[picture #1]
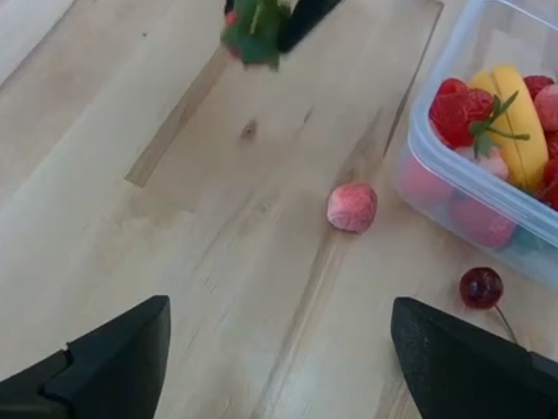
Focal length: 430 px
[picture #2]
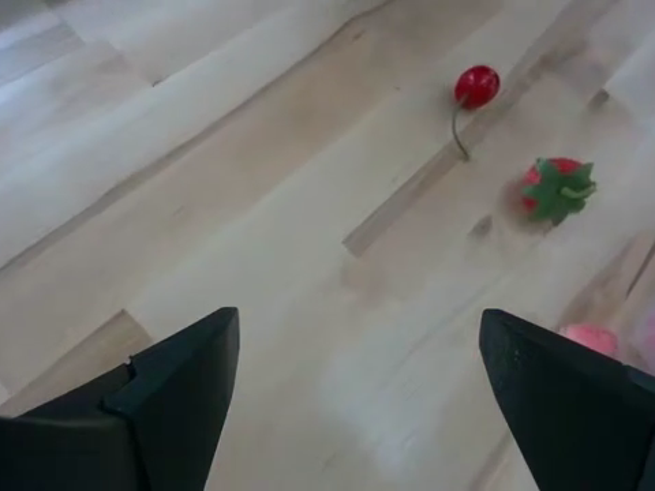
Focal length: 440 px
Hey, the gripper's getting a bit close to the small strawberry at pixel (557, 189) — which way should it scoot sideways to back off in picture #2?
left

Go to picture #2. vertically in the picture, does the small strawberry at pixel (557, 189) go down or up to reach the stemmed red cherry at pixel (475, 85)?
up

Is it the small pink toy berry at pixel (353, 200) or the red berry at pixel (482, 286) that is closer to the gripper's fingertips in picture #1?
small pink toy berry

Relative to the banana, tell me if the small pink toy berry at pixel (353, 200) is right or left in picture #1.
left

